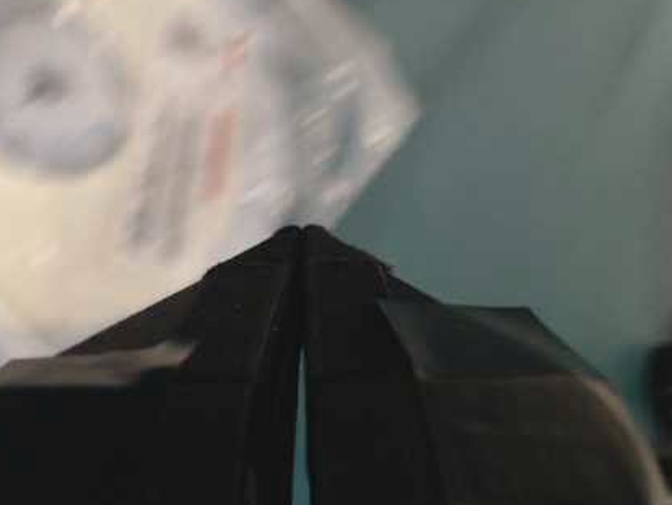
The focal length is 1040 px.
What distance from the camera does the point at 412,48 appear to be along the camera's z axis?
0.394 meters

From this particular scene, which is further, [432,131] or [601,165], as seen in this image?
[601,165]

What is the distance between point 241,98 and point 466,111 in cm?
11.8

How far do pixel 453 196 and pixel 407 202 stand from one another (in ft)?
0.089

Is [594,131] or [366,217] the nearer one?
[366,217]

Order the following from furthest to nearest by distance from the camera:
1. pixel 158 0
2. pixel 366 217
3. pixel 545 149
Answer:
pixel 545 149 → pixel 366 217 → pixel 158 0

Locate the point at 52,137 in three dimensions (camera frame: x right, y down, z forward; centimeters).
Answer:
(-7.7, -3.1, 28.1)

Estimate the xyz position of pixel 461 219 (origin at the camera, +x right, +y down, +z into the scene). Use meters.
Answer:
(0.049, -0.013, 0.406)

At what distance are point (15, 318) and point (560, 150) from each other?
273mm

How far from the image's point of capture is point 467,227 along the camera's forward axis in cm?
40.8

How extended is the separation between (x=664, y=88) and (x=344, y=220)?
25.4cm

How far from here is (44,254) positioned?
0.902 ft

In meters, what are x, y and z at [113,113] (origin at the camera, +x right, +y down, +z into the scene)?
(-0.064, -0.040, 0.296)

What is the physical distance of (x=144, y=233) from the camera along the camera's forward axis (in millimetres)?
299

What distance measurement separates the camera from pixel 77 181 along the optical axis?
0.934 ft

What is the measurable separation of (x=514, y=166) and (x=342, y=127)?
0.335 ft

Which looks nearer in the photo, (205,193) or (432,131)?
(205,193)

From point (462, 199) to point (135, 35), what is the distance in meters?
0.157

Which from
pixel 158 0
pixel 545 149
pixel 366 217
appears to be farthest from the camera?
pixel 545 149

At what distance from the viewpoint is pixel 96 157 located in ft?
0.951

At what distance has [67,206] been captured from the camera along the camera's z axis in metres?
0.282

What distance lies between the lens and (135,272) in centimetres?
29.5

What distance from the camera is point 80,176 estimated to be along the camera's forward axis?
0.937 ft
